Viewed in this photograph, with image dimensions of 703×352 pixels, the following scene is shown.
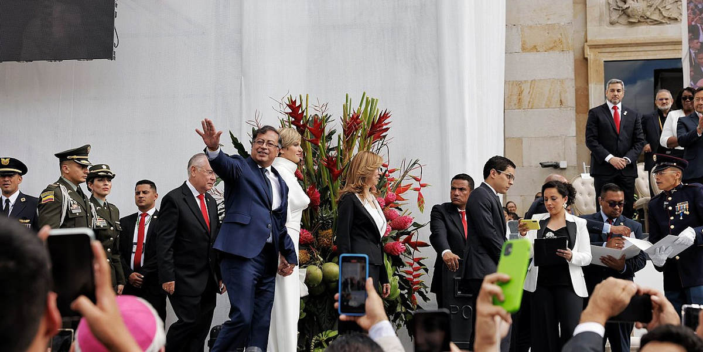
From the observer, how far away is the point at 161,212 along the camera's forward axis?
5.47m

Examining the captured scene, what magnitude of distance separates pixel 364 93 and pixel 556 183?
2012mm

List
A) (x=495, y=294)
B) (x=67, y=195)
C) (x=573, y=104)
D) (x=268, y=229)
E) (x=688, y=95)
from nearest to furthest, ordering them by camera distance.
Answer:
(x=495, y=294)
(x=268, y=229)
(x=67, y=195)
(x=688, y=95)
(x=573, y=104)

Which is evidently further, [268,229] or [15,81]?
[15,81]

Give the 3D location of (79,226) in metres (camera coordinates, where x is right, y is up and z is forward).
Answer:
(-1.97, -0.36, 5.46)

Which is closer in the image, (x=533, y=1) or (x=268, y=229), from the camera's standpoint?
(x=268, y=229)

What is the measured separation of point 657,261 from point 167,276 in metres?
3.37

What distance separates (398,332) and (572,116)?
538cm

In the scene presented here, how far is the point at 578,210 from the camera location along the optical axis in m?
9.03

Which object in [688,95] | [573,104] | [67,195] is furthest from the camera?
[573,104]

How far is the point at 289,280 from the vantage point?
5027mm

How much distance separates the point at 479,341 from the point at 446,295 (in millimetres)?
4247

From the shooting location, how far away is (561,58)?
34.7ft

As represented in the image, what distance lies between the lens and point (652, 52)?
10820 millimetres

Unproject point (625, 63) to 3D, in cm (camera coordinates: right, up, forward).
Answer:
(400, 164, 1098)

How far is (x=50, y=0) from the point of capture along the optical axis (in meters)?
6.88

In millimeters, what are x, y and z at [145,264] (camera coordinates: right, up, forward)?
(-1596, -688, 5844)

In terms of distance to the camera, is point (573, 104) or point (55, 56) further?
point (573, 104)

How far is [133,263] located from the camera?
236 inches

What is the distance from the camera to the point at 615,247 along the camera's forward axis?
208 inches

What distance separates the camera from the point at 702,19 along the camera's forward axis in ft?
23.1

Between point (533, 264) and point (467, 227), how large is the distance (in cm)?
51

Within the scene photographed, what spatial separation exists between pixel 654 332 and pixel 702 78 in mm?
5867
